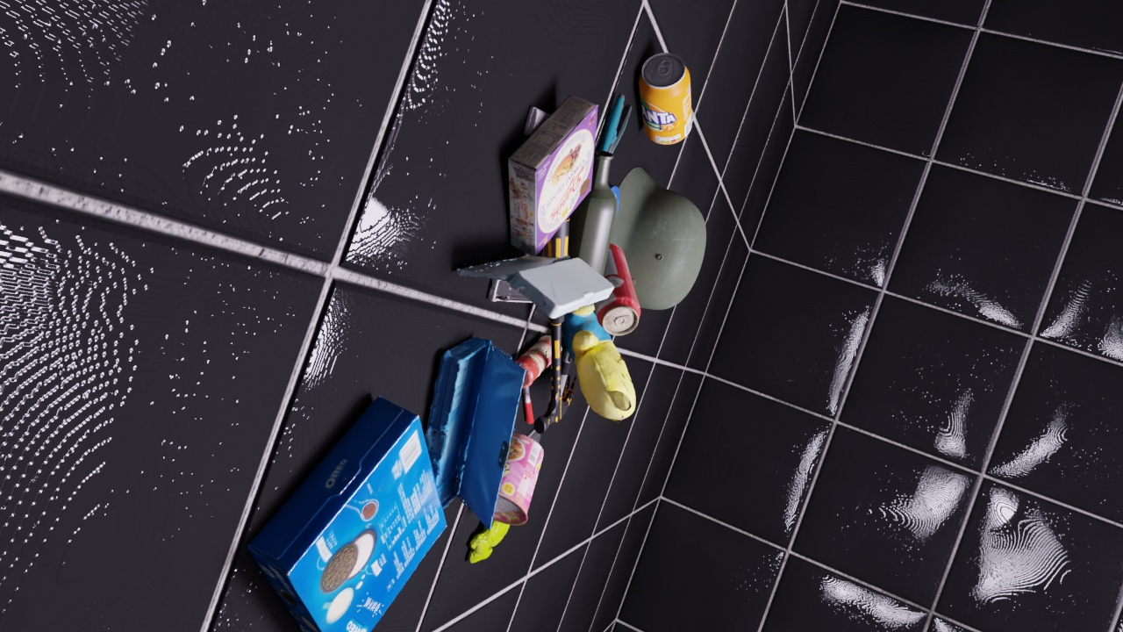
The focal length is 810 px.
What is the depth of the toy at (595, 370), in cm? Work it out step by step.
Edge pixels: (577, 310), (620, 421)
True span ≈ 18.9 cm
Span in the image = √((620 − 577)² + (421 − 310)²) = 119 px
Depth = focal length × true span / span in the image = 810 × 18.9 / 119 = 128.6 cm
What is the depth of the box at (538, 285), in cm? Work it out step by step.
Edge pixels: (457, 273), (607, 280)
True span ≈ 18.0 cm
Span in the image = √((607 − 457)² + (280 − 273)²) = 150 px
Depth = focal length × true span / span in the image = 810 × 18.0 / 150 = 97.2 cm
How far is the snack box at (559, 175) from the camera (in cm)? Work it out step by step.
Edge pixels: (598, 112), (509, 227)
True span ≈ 18.0 cm
Span in the image = √((598 − 509)² + (227 − 112)²) = 145 px
Depth = focal length × true span / span in the image = 810 × 18.0 / 145 = 100.6 cm
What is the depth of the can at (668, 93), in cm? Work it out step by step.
Edge pixels: (661, 53), (668, 145)
True span ≈ 14.8 cm
Span in the image = √((668 − 661)² + (145 − 53)²) = 92 px
Depth = focal length × true span / span in the image = 810 × 14.8 / 92 = 130.3 cm
